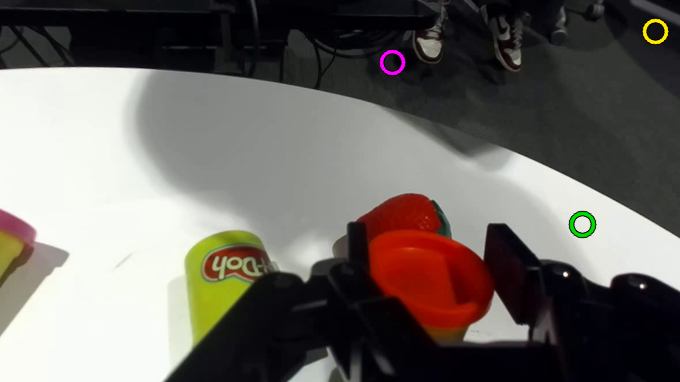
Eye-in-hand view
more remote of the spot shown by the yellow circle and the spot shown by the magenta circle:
spot shown by the yellow circle
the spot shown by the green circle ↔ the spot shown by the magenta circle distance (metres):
1.39
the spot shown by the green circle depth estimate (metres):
0.27
